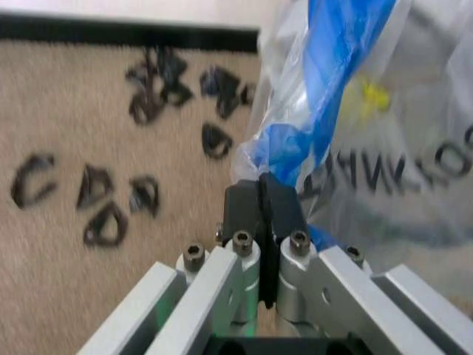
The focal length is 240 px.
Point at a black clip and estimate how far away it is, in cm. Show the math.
Pixel: (92, 237)
Opposite edges: (94, 217), (119, 242)
Size in pixels = √((119 − 94)² + (242 − 217)²) = 35 px
True size ≈ 5.5 cm
Distance = focal length × true size ÷ size in pixels = 240 × 5.5 ÷ 35 = 37.7 cm
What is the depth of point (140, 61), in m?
0.515
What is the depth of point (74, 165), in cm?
41.8
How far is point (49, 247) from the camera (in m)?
0.365
